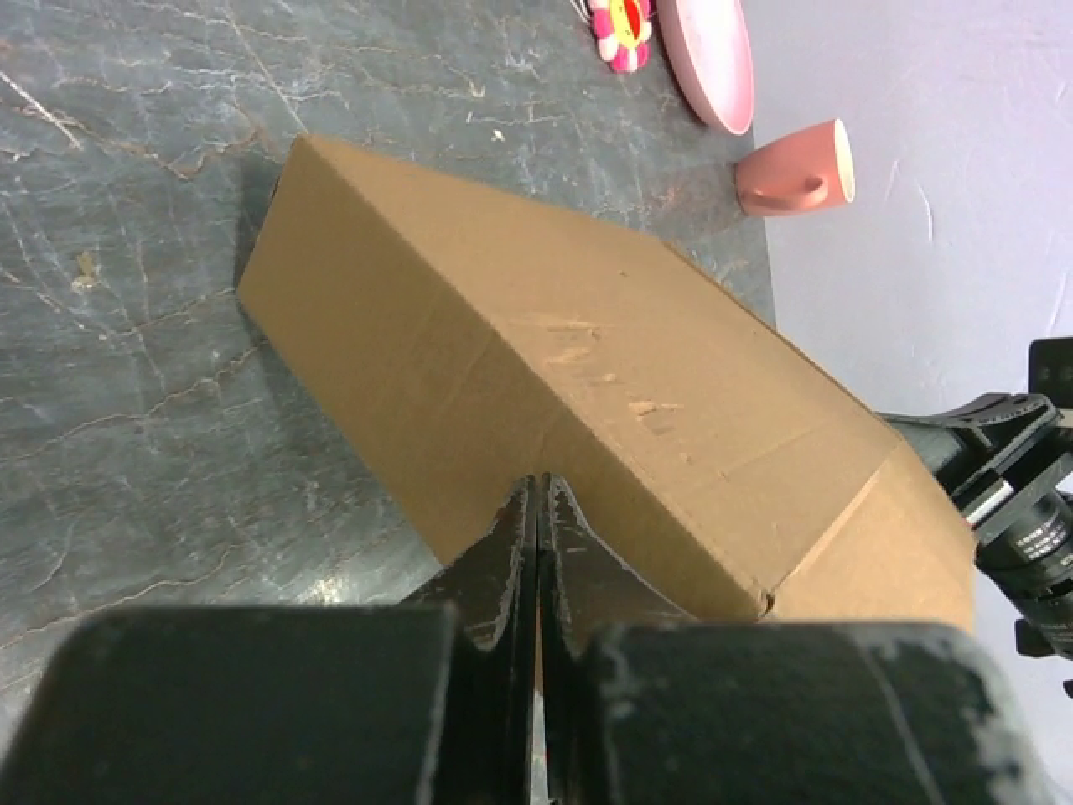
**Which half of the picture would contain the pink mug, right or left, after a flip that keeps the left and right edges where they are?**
right

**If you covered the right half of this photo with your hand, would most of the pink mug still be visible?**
no

